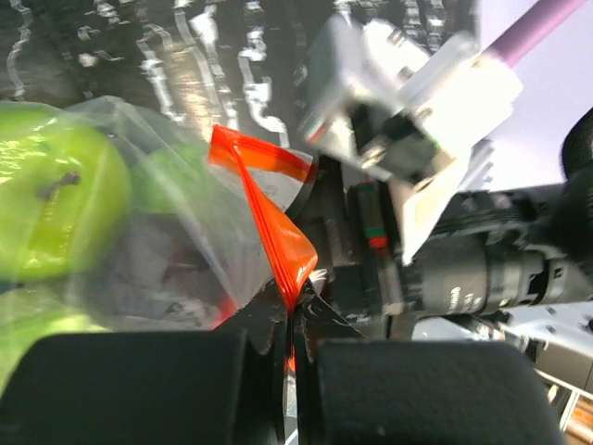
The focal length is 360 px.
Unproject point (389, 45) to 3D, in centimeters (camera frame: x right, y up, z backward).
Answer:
(2.9, 5.7, -11.3)

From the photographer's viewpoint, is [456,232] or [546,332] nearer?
[456,232]

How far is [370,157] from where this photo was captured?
0.344 ft

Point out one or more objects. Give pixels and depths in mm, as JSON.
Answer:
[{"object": "orange zip strip", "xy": [269, 222], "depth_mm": 110}]

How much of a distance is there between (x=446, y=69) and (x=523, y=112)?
599mm

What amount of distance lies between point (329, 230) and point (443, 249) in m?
0.049

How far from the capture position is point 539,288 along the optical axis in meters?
0.157

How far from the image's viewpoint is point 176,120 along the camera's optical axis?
0.803 feet

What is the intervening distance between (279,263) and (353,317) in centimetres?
5.9

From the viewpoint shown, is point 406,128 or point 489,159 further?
point 489,159

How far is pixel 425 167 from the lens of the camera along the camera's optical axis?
0.113 metres

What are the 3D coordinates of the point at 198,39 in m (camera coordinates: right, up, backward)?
(-0.067, 0.126, -0.242)

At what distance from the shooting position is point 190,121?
0.826 ft

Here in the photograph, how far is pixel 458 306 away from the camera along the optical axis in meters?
0.159

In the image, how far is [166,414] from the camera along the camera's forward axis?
0.029m

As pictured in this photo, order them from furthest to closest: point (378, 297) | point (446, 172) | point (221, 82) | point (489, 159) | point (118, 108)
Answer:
point (489, 159)
point (221, 82)
point (118, 108)
point (378, 297)
point (446, 172)

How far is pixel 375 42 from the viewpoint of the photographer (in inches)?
4.32

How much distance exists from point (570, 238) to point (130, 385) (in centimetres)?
17.1
